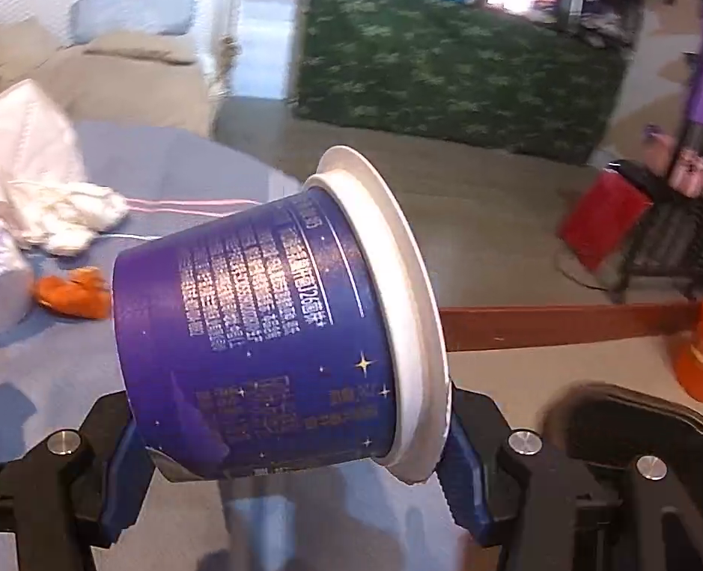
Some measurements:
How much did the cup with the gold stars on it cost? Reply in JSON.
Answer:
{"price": null, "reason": "The photo doesn't show what the cup cost."}
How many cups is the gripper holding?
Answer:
Just one
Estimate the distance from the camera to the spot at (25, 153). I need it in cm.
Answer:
28.8 cm
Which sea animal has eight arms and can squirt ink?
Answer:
An octopus
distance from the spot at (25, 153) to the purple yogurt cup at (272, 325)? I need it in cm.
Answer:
32.9 cm
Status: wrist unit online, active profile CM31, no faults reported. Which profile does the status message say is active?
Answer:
The active profile is CM31.
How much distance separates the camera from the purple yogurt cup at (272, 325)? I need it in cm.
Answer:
9.3 cm
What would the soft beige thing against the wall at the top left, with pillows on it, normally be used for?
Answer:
Sitting or resting
